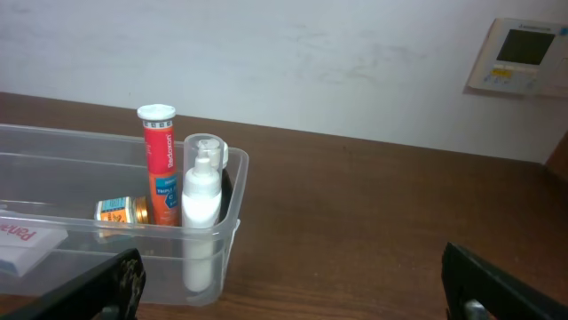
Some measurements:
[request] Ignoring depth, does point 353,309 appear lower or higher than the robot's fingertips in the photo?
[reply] Lower
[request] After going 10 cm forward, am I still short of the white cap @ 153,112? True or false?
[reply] True
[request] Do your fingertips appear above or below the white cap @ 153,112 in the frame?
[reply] Below
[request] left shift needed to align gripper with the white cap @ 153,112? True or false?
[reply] True
